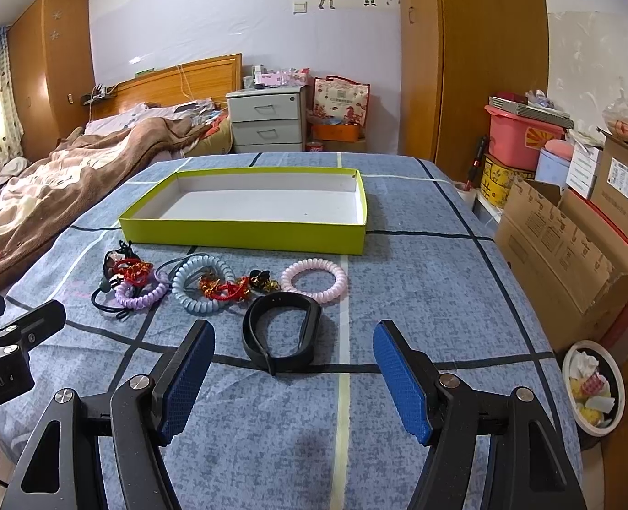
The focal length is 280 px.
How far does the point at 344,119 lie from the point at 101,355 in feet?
5.73

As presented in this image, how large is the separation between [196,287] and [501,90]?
4.171ft

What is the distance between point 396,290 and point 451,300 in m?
0.05

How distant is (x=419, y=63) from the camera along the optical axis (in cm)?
108.3

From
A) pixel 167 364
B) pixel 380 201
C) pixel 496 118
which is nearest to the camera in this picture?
pixel 167 364

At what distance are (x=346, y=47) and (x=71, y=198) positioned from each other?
5.708ft

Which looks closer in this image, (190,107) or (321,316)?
(321,316)

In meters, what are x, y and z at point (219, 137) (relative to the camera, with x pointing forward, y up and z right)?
(1.317, 0.613, -0.480)

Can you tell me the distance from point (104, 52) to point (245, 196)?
2591mm

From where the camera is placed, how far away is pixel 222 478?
0.11m

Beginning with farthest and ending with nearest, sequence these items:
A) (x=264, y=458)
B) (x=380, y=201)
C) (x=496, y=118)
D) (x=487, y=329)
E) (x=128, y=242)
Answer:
(x=496, y=118), (x=380, y=201), (x=128, y=242), (x=487, y=329), (x=264, y=458)

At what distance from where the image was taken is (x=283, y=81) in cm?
147.3

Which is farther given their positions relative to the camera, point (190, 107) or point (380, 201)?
point (190, 107)

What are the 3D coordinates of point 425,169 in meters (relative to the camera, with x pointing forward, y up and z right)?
(0.465, 0.153, 0.203)

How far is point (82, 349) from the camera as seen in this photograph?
0.529ft

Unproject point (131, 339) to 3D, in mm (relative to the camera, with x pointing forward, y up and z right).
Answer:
(179, -66, -141)

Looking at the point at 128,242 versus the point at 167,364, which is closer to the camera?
the point at 167,364

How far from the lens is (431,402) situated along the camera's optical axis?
0.226 feet

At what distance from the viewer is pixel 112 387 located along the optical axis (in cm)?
14.3

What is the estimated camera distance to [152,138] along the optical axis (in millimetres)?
836

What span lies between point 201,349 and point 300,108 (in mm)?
1463

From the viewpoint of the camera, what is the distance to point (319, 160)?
0.49m

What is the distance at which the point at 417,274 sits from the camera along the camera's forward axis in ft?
0.81
